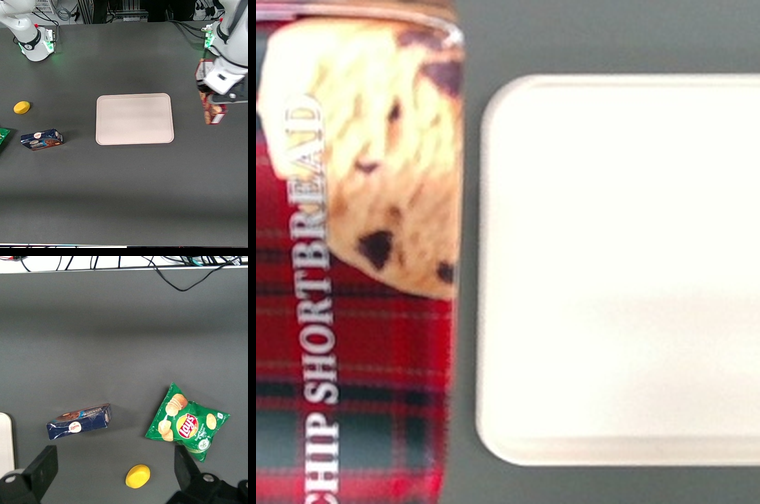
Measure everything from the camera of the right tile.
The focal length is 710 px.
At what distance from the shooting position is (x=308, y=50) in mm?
67

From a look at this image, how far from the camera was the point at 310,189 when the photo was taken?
71mm

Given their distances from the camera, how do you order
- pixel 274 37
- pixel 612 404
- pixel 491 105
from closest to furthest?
pixel 274 37 → pixel 491 105 → pixel 612 404

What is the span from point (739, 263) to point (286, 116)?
1.519 feet

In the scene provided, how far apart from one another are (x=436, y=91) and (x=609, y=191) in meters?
0.41

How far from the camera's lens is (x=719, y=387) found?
1.694 ft

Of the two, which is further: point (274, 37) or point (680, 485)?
point (680, 485)

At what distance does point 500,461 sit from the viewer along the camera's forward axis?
50.9 centimetres

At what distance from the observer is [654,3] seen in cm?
45.9

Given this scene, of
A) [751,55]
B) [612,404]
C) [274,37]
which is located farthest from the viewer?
[612,404]

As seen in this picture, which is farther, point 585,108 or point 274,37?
point 585,108

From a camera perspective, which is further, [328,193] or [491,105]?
[491,105]

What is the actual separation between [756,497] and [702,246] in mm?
194

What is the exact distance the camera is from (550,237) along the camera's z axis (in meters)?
0.47

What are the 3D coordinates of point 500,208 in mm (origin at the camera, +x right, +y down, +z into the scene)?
(-6, -28, 460)

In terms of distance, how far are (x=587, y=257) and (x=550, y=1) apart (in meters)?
0.16

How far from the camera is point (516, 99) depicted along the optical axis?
44.4 centimetres

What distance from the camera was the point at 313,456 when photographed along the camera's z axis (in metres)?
0.08

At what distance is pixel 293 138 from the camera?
0.07 meters

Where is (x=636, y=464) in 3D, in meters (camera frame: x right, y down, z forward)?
(0.088, 0.150, 0.519)

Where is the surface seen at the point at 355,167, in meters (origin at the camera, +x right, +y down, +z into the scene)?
(-0.016, -0.009, 0.071)

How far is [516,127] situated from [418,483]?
0.38 m
